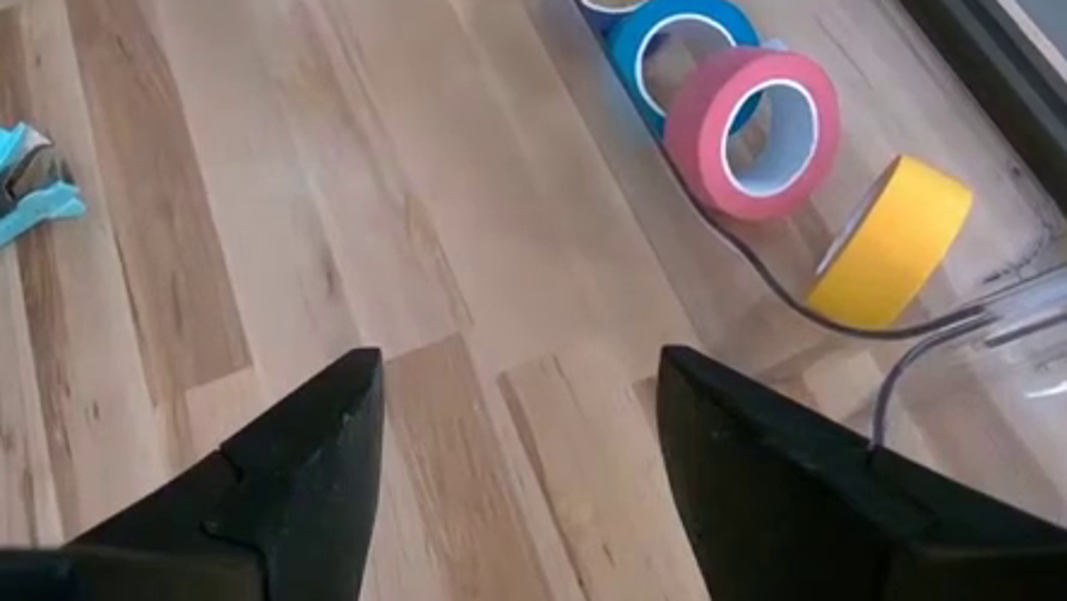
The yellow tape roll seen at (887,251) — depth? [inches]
9.7 in
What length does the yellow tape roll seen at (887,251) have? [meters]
0.056 m
